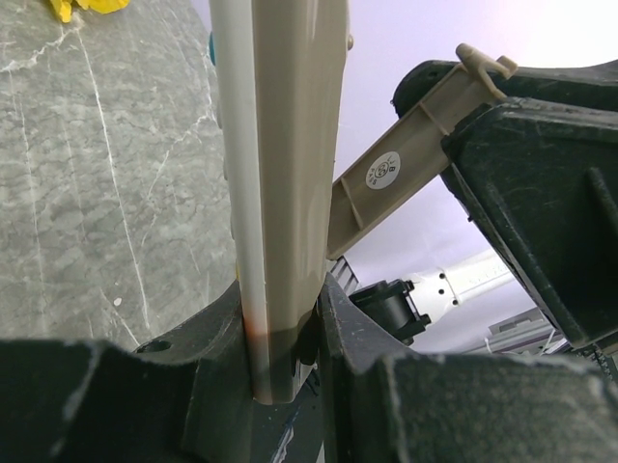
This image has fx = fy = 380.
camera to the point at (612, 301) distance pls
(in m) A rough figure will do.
0.11
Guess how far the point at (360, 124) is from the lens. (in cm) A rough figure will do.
74
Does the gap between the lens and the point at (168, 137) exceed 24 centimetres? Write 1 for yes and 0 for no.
1
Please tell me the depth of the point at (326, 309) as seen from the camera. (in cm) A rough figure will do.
10
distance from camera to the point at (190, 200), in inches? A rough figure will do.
17
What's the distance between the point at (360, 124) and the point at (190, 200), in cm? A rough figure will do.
43
